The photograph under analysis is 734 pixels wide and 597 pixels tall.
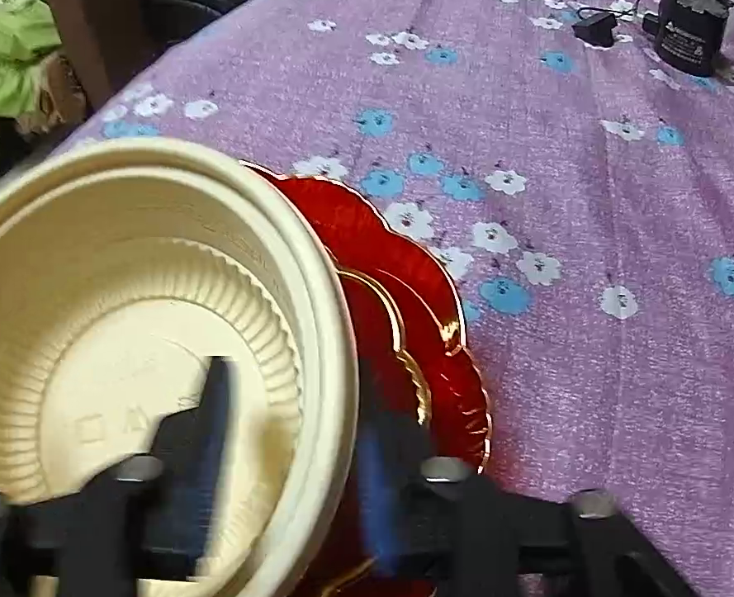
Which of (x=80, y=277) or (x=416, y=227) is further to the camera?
(x=416, y=227)

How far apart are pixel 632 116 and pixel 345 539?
0.283 metres

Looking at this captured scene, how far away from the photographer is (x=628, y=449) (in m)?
0.169

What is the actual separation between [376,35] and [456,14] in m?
0.077

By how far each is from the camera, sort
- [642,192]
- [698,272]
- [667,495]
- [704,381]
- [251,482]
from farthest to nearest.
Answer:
[642,192]
[698,272]
[704,381]
[667,495]
[251,482]

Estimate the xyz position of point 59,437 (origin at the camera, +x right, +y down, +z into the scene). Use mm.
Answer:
(-99, 49, 141)

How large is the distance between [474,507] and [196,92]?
30.6 centimetres

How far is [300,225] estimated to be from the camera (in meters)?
0.110

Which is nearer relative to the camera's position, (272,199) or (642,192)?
(272,199)

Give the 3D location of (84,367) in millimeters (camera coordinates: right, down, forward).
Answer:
(-94, 26, 152)

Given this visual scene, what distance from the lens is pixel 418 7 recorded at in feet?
1.205

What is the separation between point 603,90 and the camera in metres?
0.291

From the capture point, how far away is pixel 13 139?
148.4 cm

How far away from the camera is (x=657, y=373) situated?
184mm

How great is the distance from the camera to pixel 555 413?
180 millimetres

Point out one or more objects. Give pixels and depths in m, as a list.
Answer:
- cream bowl (118, 380): 0.150 m

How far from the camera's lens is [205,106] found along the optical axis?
0.949 ft

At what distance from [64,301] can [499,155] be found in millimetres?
220
